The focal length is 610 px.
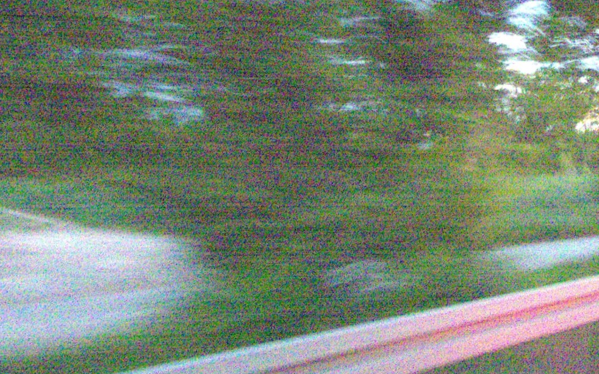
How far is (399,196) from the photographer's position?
672 centimetres

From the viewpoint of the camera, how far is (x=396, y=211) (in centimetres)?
644

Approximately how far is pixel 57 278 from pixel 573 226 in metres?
15.1

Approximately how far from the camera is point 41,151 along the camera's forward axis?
218 inches

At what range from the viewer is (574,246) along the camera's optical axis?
1715cm

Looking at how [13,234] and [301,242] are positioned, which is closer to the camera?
[301,242]

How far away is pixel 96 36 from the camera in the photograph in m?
5.02

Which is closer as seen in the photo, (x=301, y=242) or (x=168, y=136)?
(x=168, y=136)

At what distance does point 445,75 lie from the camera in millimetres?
7237

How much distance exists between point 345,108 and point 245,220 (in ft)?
4.94

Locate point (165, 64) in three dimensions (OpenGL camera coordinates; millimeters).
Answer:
(-1121, 1015, -5420)

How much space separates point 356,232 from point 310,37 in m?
2.03

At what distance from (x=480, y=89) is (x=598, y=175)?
4781mm

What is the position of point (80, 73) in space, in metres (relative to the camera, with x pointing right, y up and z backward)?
(-1.72, 0.88, -5.19)

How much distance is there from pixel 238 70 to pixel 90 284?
7630 mm

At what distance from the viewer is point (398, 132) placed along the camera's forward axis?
661 centimetres

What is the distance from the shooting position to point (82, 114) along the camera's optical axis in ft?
19.4

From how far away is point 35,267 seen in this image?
44.3 ft

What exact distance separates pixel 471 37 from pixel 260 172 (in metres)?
3.45

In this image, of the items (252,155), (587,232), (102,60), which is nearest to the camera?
(102,60)

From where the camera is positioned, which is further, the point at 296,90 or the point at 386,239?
the point at 386,239

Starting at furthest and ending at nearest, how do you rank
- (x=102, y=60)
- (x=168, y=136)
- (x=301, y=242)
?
(x=301, y=242) → (x=168, y=136) → (x=102, y=60)

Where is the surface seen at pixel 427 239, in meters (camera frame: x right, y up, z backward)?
(1.36, -0.53, -6.33)
